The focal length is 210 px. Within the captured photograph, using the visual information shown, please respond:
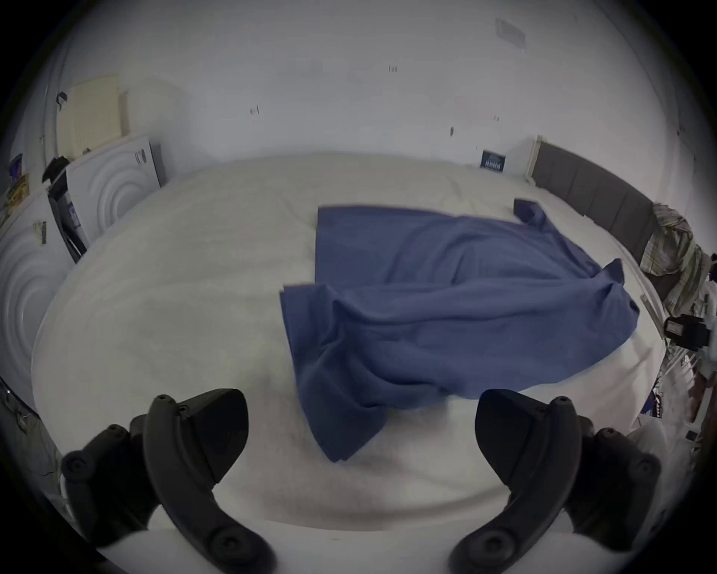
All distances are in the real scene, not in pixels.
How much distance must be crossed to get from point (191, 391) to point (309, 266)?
0.17 meters

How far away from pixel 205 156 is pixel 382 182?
1.02 metres

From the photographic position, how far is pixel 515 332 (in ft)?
0.57

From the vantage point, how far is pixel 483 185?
592mm

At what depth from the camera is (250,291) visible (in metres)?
0.20

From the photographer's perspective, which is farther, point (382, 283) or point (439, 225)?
point (439, 225)

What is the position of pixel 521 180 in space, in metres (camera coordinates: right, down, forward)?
(0.937, -0.618, 0.890)

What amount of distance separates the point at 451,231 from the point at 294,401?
0.986 ft

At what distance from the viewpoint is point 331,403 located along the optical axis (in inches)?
5.14

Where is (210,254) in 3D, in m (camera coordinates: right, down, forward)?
(-0.203, -0.045, 0.244)

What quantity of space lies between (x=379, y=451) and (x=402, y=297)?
134mm

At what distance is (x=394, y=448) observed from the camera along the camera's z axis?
11.4 cm

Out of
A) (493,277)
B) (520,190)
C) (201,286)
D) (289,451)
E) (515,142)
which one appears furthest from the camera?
(515,142)

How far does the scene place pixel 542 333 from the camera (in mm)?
174

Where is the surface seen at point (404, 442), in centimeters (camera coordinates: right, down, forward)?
(3.1, 10.5, 11.8)

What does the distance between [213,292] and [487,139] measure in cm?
136.3

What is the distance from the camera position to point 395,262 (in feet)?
0.80

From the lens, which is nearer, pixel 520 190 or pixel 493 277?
pixel 493 277

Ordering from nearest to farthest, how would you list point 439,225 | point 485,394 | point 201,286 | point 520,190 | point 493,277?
point 485,394, point 201,286, point 493,277, point 439,225, point 520,190

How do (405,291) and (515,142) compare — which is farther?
(515,142)

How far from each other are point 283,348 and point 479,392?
16.1 centimetres

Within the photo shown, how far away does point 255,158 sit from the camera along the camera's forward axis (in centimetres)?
77.9

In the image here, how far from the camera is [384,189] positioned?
433 millimetres
